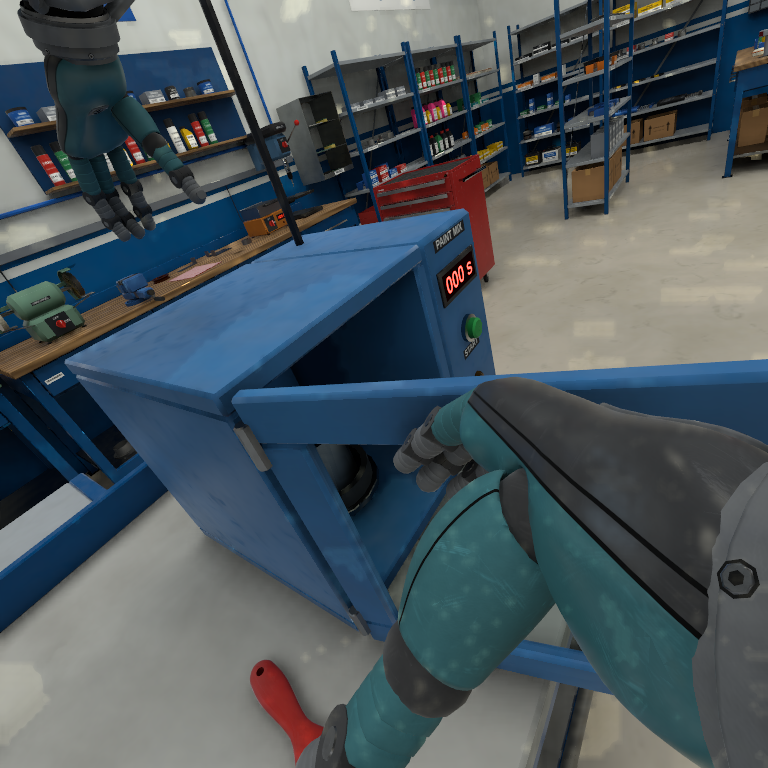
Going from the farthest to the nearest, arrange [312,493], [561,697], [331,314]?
[561,697] > [331,314] > [312,493]

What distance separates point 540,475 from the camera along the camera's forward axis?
0.08 m

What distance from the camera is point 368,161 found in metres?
4.58

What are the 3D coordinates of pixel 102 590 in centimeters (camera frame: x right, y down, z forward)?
(-41.0, 30.1, 59.3)

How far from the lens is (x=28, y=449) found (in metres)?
2.48

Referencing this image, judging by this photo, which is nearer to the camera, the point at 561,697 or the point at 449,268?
the point at 449,268

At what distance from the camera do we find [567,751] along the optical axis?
1.309ft

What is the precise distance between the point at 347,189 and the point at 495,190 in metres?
3.18

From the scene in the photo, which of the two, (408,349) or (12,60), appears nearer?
(408,349)

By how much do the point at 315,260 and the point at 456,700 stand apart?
1.616 ft

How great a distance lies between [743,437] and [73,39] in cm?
47.1

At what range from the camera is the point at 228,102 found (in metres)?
3.22

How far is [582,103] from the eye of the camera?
6.07m

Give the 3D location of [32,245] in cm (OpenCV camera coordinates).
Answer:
(-205.8, -81.1, 238.0)

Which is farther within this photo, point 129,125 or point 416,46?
point 416,46

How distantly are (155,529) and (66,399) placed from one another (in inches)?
100.56

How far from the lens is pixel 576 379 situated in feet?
0.59

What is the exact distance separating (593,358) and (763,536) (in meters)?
2.42

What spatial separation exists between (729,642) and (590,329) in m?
2.70

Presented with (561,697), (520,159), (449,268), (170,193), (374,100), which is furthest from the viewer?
(520,159)

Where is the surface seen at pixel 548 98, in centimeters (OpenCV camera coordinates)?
(240.7, -417.7, 594.7)

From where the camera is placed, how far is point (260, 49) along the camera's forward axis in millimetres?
3401

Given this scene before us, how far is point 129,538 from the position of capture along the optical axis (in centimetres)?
67.0
